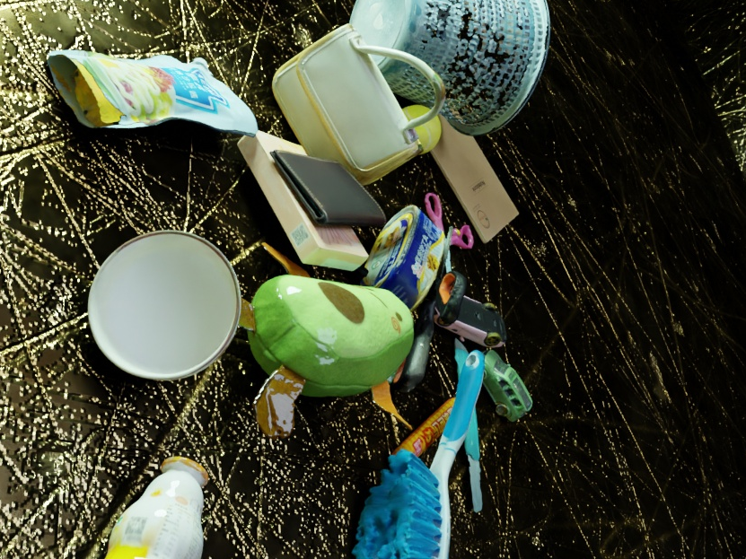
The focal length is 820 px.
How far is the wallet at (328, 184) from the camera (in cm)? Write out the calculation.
Edge pixels: (271, 152), (385, 223)
True span: about 13.6 cm
Span in pixels = sqrt((385 - 271)^2 + (223 - 152)^2) = 134 px
Depth = focal length * true span / span in pixels = 820 * 13.6 / 134 = 83.2 cm
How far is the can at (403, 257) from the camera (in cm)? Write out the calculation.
Edge pixels: (416, 206), (374, 286)
True span: about 10.1 cm
Span in pixels = sqrt((416 - 374)^2 + (286 - 206)^2) = 90 px
Depth = focal length * true span / span in pixels = 820 * 10.1 / 90 = 92.0 cm
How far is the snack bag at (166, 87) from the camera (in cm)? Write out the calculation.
Edge pixels: (56, 89), (241, 99)
True span: about 17.1 cm
Span in pixels = sqrt((241 - 56)^2 + (99 - 89)^2) = 185 px
Depth = focal length * true span / span in pixels = 820 * 17.1 / 185 = 75.8 cm
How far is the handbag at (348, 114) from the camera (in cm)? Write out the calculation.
Edge pixels: (275, 74), (418, 151)
True span: about 17.7 cm
Span in pixels = sqrt((418 - 275)^2 + (151 - 74)^2) = 162 px
Depth = focal length * true span / span in pixels = 820 * 17.7 / 162 = 89.6 cm
